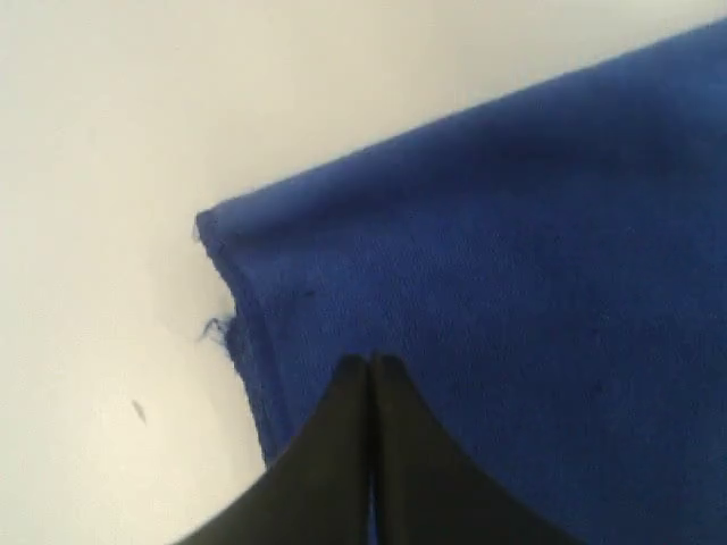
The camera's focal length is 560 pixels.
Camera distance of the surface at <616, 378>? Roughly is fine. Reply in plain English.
The distance between the lens and the surface at <616, 378> is 16cm.
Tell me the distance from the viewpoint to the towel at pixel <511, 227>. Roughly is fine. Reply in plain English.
In camera coordinates, the towel at pixel <511, 227> has a depth of 17cm.
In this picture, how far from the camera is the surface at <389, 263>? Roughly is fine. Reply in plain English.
The distance from the camera to the surface at <389, 263> is 17cm.
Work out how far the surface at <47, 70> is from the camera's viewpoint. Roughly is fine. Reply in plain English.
The surface at <47, 70> lies at roughly 20cm from the camera.
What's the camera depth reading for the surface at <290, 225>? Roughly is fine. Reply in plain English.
By my estimate, the surface at <290, 225> is 17cm from the camera.
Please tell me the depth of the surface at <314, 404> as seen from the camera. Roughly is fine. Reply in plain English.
Measured from the camera, the surface at <314, 404> is 16cm away.
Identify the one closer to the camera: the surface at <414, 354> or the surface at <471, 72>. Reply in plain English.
The nearer to the camera, of the surface at <414, 354> and the surface at <471, 72>, is the surface at <414, 354>.
